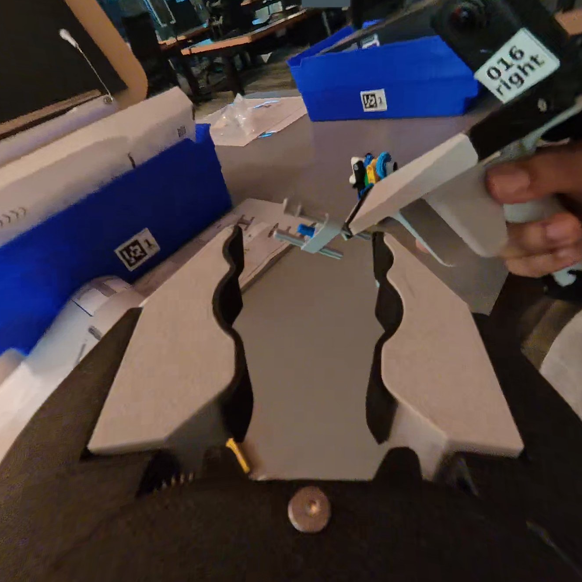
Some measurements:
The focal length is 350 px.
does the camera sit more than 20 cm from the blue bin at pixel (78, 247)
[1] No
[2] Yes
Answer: 2
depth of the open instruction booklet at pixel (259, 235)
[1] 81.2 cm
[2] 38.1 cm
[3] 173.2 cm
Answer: 2
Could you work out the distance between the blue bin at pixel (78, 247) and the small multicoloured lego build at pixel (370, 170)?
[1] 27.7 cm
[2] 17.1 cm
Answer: 1
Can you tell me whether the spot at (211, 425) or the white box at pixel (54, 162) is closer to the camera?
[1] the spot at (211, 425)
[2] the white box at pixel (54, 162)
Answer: 1
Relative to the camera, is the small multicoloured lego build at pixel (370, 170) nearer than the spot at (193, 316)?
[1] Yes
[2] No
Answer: 2
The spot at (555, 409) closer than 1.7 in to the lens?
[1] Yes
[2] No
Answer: 2
